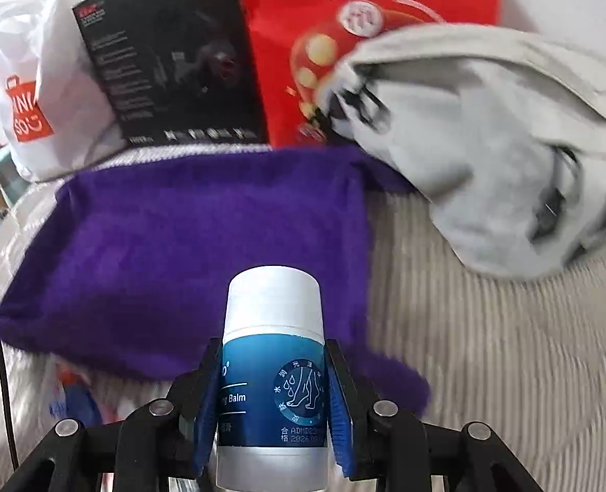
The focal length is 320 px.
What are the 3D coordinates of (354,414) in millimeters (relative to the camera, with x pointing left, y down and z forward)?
(-14, 41, 70)

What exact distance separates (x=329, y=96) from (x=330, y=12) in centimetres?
8.3

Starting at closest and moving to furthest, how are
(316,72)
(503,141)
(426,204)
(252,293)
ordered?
1. (252,293)
2. (503,141)
3. (316,72)
4. (426,204)

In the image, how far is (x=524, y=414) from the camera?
15.8 cm

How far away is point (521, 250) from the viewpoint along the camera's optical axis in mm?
186

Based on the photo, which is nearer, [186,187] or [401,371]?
[401,371]

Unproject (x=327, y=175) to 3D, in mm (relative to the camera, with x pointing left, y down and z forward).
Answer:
(-22, -63, 282)

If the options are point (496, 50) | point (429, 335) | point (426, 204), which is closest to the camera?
point (496, 50)

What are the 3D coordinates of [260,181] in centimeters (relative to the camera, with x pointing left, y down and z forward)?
(4.0, -6.2, 29.7)

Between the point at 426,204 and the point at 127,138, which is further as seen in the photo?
the point at 127,138

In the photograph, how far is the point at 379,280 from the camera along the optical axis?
23.9 cm

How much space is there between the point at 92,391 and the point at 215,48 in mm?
335

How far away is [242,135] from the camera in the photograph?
35.6 centimetres

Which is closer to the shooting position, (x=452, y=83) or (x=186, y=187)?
(x=452, y=83)

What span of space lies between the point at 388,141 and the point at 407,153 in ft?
0.05

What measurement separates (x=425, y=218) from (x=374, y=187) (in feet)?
0.18

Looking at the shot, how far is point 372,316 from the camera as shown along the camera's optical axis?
219 millimetres

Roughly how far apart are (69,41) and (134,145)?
0.611ft

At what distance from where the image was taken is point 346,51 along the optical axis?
23.5 centimetres

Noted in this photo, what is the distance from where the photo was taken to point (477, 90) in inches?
5.82

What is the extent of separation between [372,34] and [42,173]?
1.596 feet

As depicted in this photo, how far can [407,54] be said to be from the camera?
16.2 cm

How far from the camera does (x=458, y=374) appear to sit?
7.30 inches
